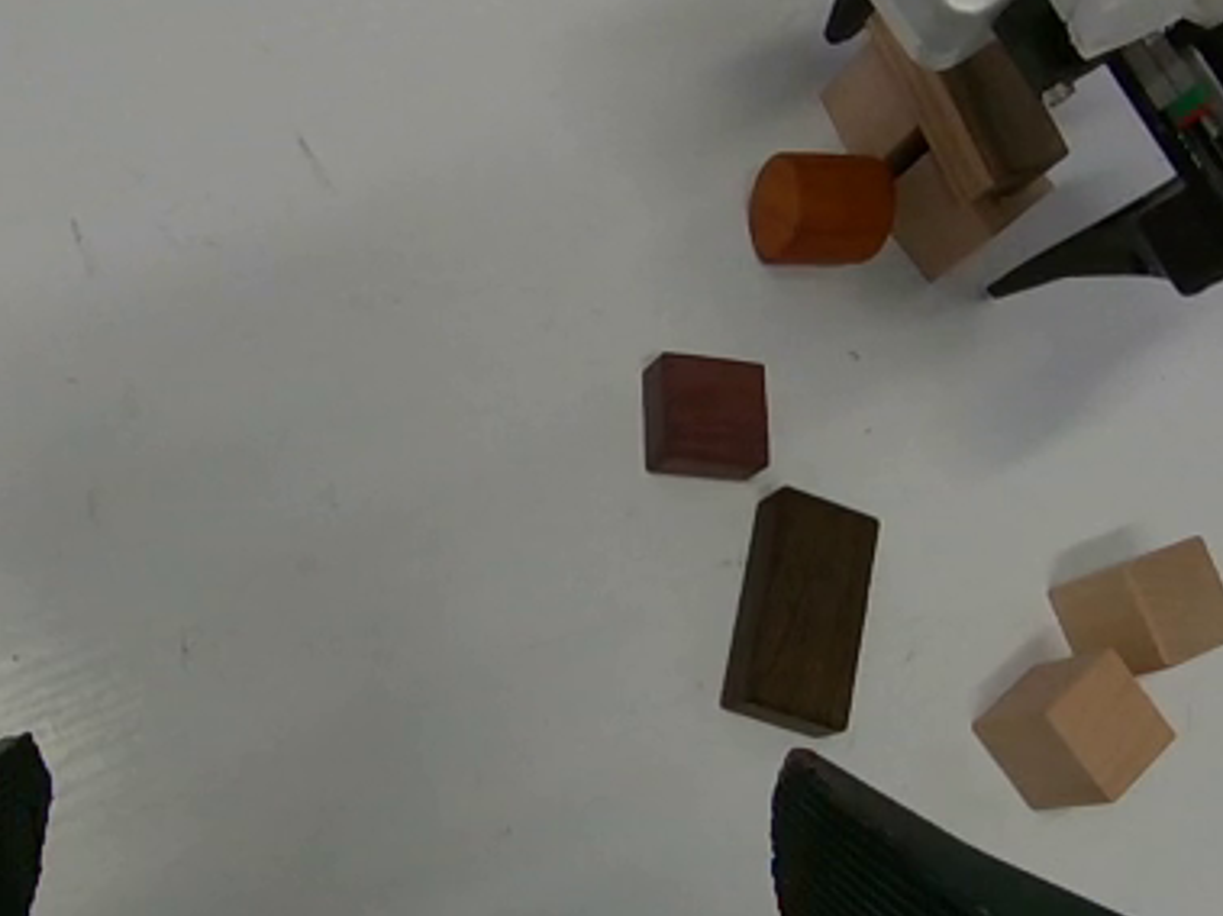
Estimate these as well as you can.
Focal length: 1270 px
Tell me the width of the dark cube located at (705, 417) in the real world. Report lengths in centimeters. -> Roughly 3.3 centimeters.
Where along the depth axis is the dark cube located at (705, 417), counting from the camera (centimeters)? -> Roughly 32.8 centimeters.
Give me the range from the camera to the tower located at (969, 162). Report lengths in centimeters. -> Roughly 33.7 centimeters.
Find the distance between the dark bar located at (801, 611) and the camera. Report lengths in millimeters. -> Roughly 322 millimeters.
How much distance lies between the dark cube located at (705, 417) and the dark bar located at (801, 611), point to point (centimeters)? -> Roughly 5.6 centimeters.
